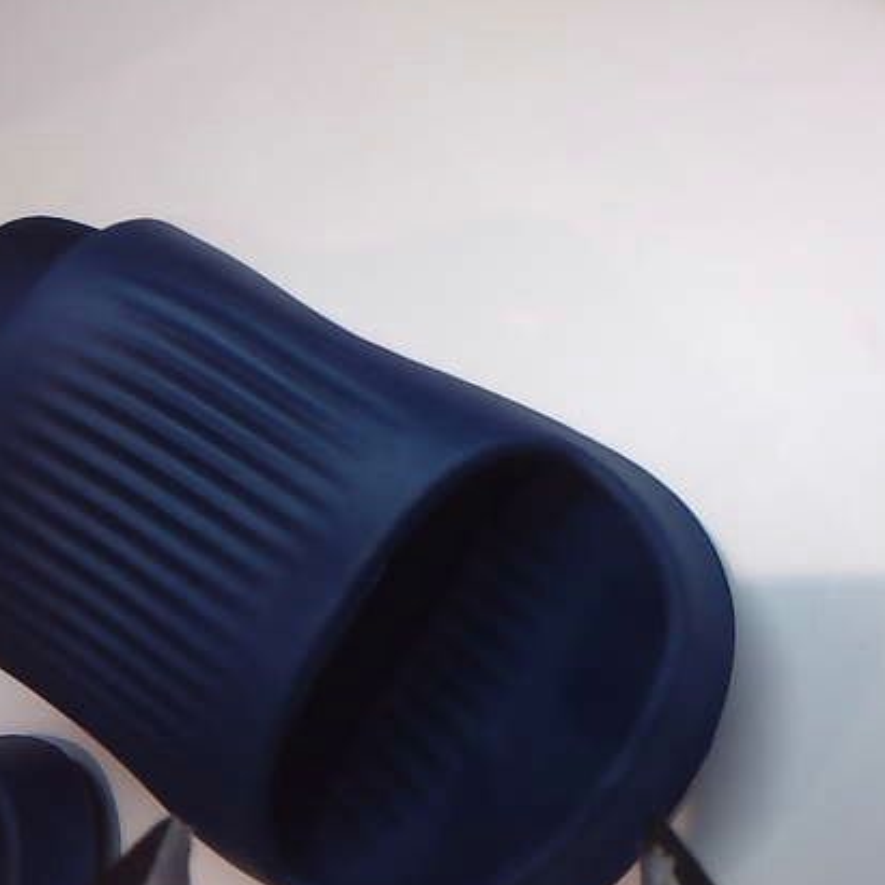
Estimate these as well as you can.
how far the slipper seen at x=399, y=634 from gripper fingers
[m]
0.098 meters.

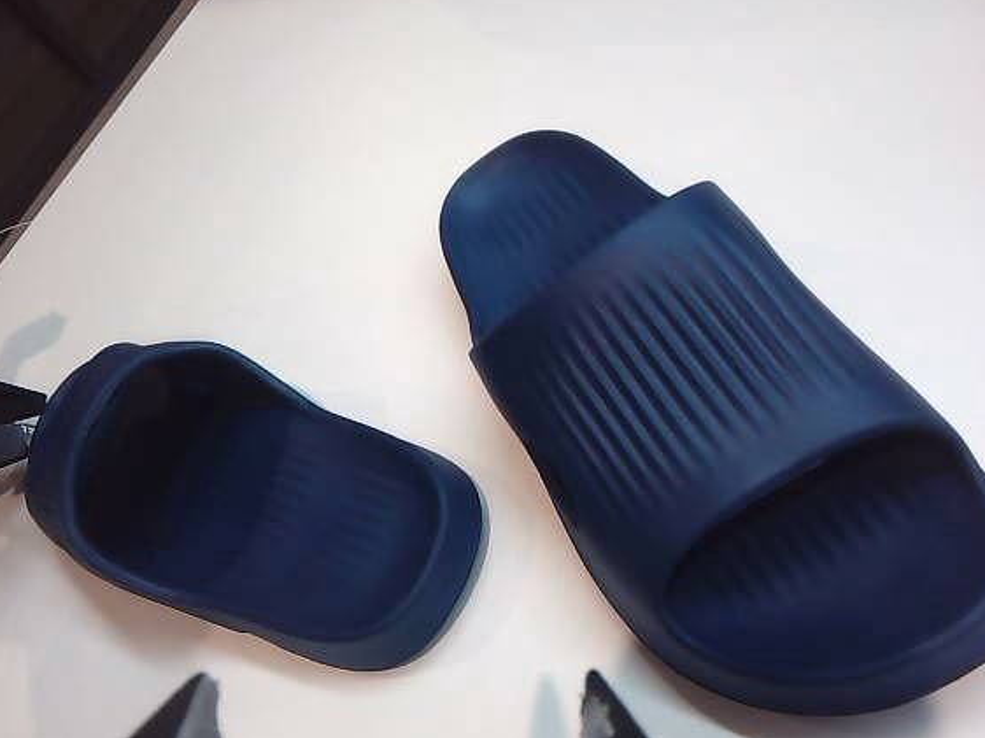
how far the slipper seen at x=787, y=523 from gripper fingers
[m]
0.173 meters.

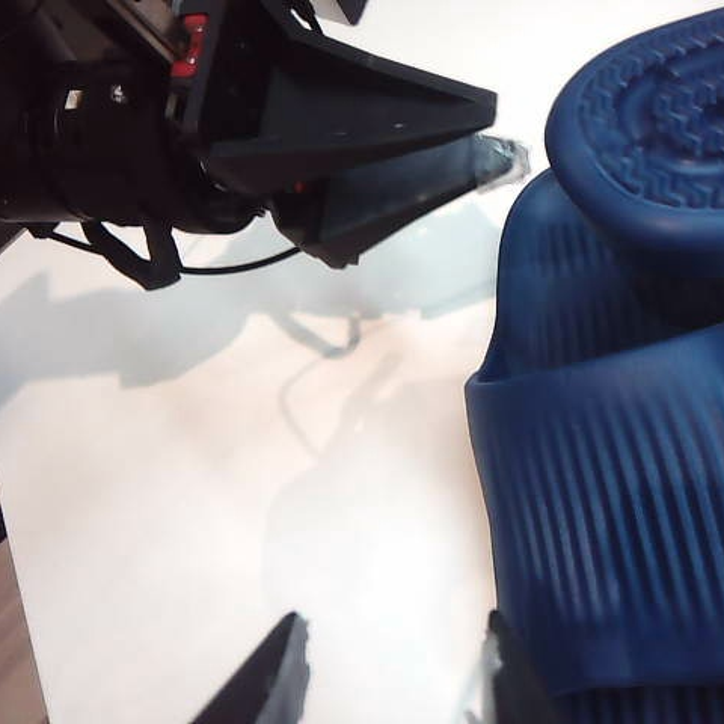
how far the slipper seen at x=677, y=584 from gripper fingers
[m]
0.112 meters.

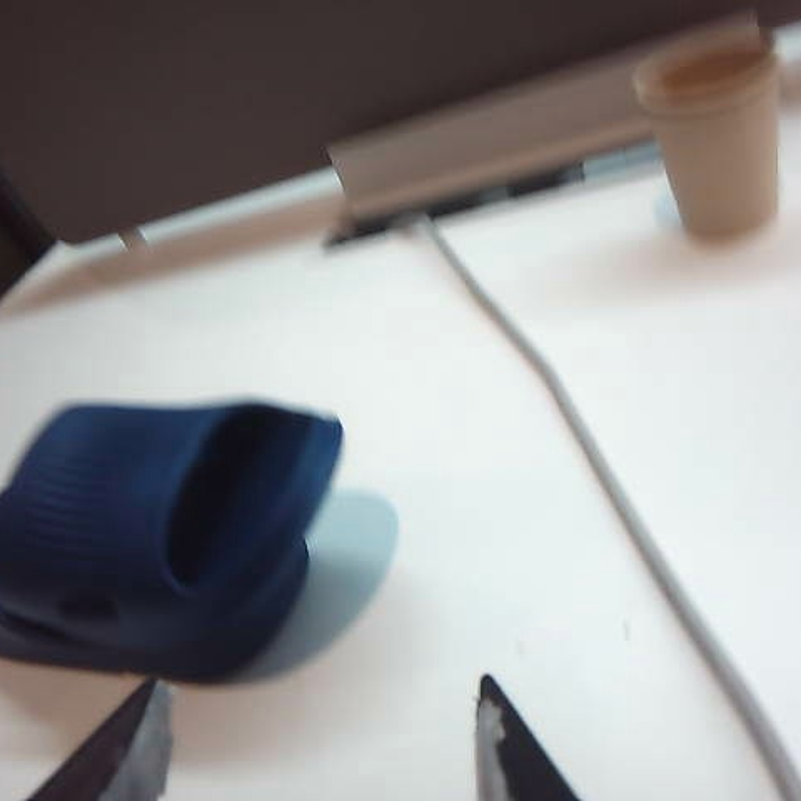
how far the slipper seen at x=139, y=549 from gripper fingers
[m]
0.231 meters.

